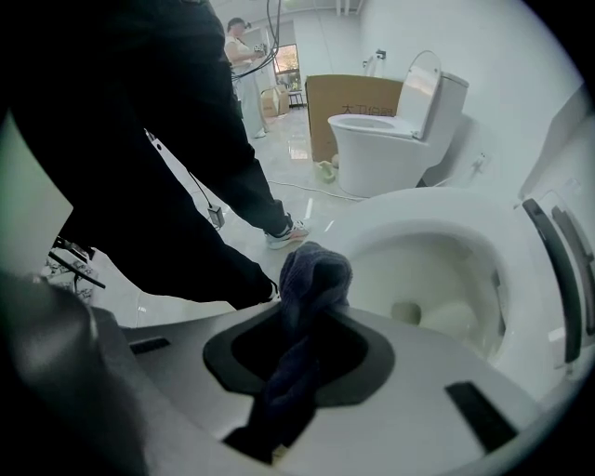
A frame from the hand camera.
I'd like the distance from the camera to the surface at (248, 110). ~139.1 cm
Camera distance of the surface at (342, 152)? ~67.0 cm
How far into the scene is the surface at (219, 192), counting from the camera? ~34.5 cm
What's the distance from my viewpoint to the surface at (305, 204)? ~82.9 cm
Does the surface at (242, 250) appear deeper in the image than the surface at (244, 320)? Yep
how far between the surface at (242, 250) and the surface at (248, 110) ~185.5 cm
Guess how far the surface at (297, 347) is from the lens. ~8.4 cm
